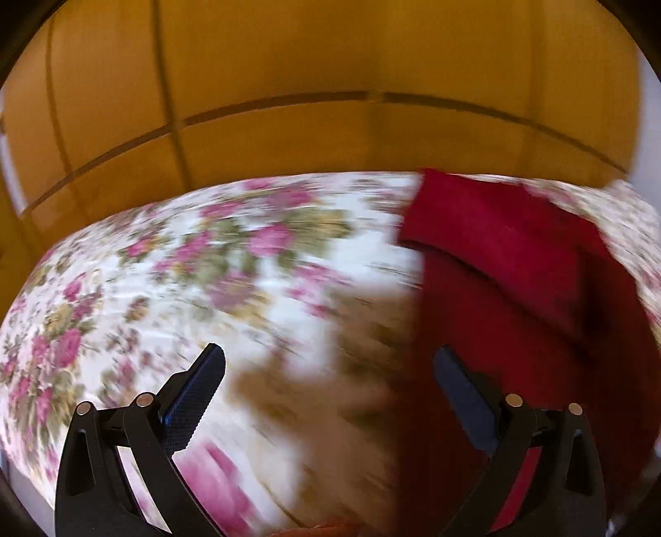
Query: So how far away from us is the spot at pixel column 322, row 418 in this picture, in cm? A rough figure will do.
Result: 15
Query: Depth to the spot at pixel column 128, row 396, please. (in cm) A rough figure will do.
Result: 15
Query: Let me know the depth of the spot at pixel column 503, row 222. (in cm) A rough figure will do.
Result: 26
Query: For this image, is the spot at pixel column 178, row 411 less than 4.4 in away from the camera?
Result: Yes
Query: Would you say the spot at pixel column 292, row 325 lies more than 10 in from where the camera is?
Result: No
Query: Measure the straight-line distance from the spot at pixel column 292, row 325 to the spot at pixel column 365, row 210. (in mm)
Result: 180
